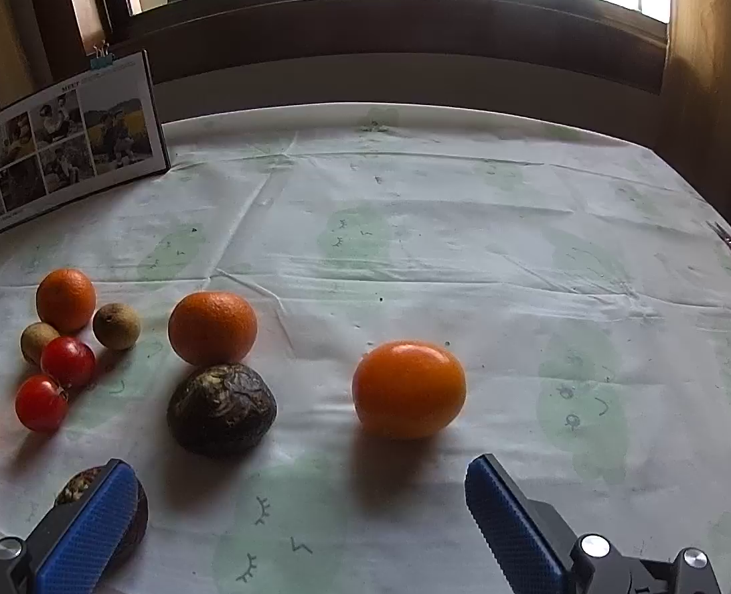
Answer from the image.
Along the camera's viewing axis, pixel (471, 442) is 0.147 metres out.
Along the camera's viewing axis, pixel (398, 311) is 0.204 metres out.
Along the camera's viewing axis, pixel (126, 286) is 0.232 metres out.
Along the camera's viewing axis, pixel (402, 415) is 0.135 metres out.
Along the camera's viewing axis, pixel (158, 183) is 0.358 metres out.
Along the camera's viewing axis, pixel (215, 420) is 0.134 metres out.
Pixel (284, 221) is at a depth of 0.276 metres.
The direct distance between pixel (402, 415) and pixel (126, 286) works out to 0.197 metres.
